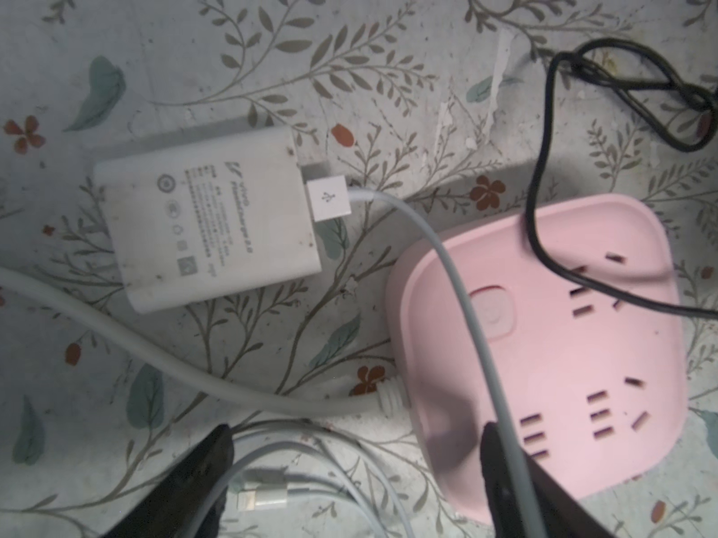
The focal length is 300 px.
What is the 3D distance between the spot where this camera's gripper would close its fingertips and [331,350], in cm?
3.7

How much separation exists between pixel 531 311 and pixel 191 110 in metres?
0.137

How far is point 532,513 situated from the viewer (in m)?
0.068

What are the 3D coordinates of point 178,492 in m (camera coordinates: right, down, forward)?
(-0.040, 0.047, 0.067)

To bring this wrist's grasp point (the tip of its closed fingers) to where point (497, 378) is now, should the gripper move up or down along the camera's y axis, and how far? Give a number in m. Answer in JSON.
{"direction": "up", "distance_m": 0.020}

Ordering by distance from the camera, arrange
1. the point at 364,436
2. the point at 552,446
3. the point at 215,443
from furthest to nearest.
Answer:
1. the point at 364,436
2. the point at 552,446
3. the point at 215,443

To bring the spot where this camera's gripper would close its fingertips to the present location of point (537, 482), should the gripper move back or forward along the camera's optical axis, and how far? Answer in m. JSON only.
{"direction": "back", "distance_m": 0.024}

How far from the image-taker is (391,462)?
5.18 inches

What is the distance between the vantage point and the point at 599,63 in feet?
0.413

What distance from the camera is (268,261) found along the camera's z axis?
94mm

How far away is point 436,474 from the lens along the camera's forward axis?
0.335 ft

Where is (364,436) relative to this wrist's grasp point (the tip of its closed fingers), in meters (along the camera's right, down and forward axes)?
(0.004, 0.016, 0.035)

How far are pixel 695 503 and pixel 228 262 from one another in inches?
9.52

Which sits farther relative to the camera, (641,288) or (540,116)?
(540,116)

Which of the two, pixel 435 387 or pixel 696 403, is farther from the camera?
pixel 696 403

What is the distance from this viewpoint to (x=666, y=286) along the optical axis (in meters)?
0.105

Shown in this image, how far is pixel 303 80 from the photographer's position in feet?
0.374

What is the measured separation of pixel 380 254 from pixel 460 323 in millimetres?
41

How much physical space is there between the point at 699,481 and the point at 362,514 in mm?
167

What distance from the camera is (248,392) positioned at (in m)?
0.120

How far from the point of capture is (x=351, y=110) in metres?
0.117

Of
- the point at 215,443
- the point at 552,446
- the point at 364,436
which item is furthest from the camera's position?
the point at 364,436

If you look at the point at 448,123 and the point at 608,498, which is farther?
the point at 608,498

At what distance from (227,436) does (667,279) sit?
153 millimetres

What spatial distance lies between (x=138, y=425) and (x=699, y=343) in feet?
0.818

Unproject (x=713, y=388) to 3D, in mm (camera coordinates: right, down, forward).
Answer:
(170, 54, 147)

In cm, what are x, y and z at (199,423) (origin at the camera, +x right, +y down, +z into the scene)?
(-6.4, 5.8, 12.1)
